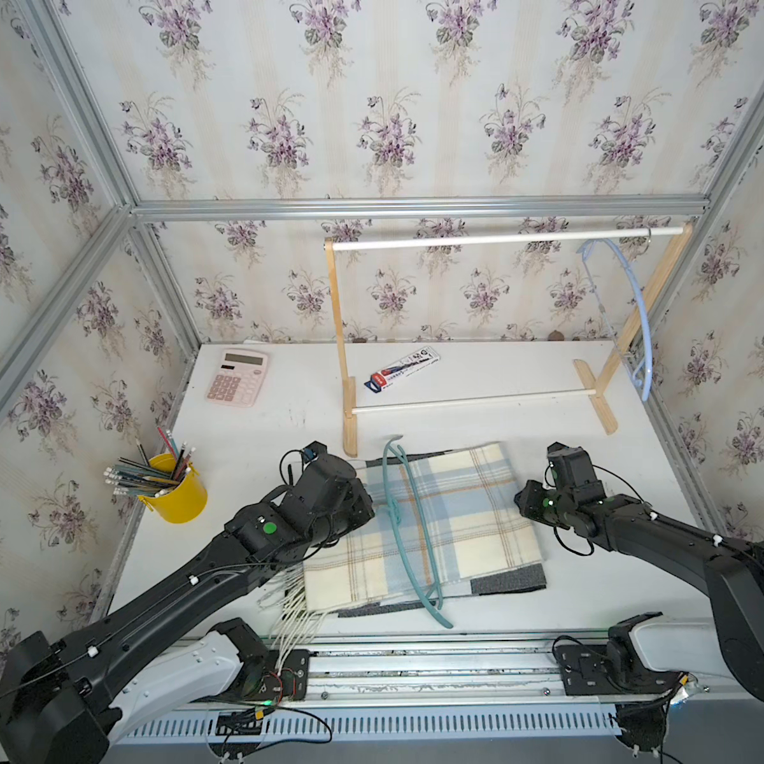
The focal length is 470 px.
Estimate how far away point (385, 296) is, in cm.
117.5
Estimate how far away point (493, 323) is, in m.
1.24
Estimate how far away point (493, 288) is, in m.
1.17
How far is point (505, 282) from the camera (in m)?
1.15
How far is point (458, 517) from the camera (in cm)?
89.9
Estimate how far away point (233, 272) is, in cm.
111.3
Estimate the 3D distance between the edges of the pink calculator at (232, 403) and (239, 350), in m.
0.14
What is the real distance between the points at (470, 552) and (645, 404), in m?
0.59
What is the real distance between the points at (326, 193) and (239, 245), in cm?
24.6
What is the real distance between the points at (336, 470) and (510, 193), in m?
0.71
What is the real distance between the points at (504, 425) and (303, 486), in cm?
61.9
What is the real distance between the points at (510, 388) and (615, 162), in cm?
52.2
